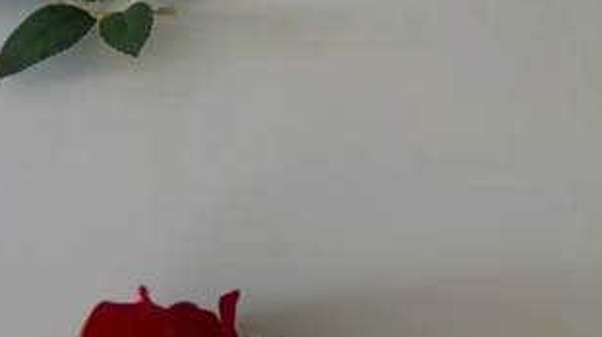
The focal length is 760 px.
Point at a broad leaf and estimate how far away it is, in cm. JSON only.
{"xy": [49, 31], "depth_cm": 39.3}
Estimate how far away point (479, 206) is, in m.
0.389
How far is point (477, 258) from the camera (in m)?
0.377
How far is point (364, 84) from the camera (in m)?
0.413
